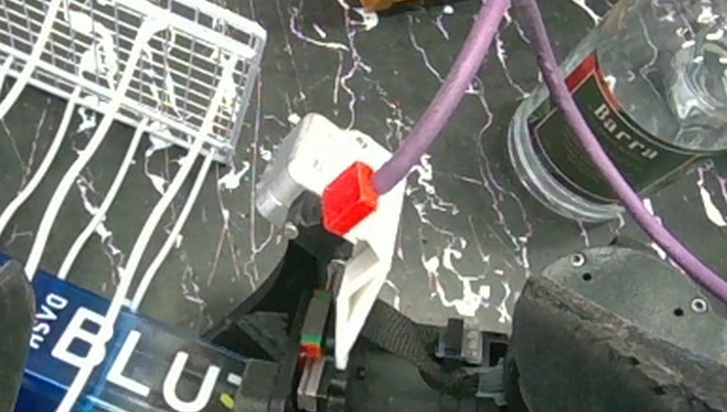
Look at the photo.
Point (716, 46) — depth? Round it.
Approximately 38 cm
Point (339, 138) or point (268, 251): which one is farther away from the camera?
Point (268, 251)
Straight-line distance, point (255, 243) to point (490, 303)? Round it.
Approximately 14 cm
Quick one: depth of point (255, 243)? Round it.
Approximately 45 cm
In this image, which is closer: point (588, 348) or point (490, 303)?
Point (588, 348)
Camera distance of point (366, 328)? Round it.
Approximately 32 cm
